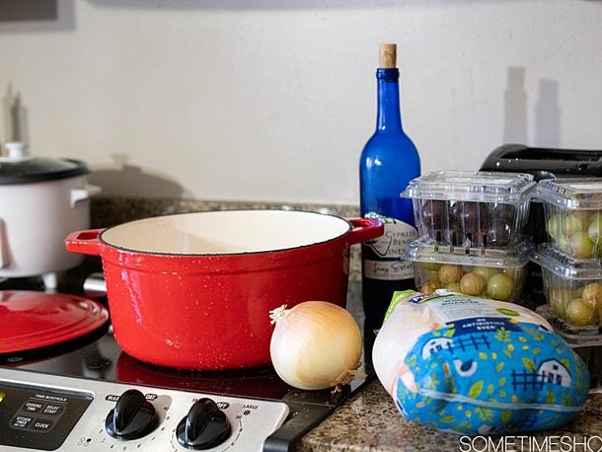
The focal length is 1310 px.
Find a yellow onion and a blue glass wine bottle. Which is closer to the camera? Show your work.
Yellow onion: at (315, 344), depth ≈ 126.1 cm
Blue glass wine bottle: at (386, 198), depth ≈ 152.1 cm
Compare the depths: 126.1 < 152.1
Closer: yellow onion
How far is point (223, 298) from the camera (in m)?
1.31
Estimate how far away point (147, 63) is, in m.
1.82
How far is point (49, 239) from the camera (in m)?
1.65
